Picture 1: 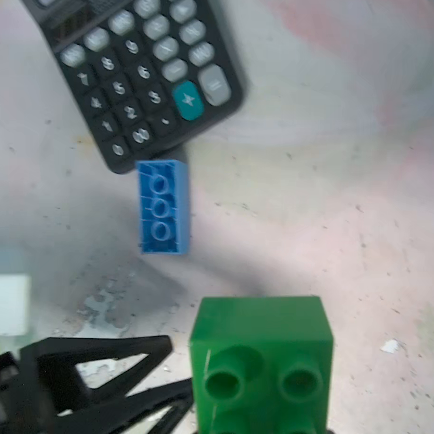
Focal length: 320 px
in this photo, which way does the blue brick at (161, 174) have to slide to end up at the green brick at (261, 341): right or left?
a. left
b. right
b
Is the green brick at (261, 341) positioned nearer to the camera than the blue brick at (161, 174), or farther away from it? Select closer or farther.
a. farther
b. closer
b
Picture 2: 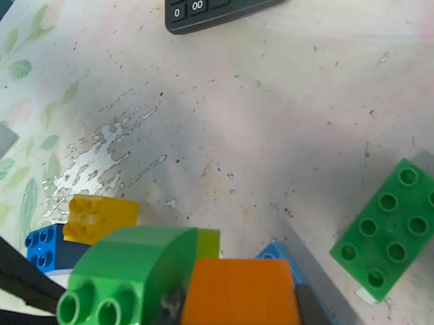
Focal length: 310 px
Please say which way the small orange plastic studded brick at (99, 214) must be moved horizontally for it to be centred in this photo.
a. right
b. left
a
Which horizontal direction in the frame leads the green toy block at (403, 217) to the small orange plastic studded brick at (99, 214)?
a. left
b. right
a
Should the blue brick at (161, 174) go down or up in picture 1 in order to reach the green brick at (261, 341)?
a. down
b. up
a
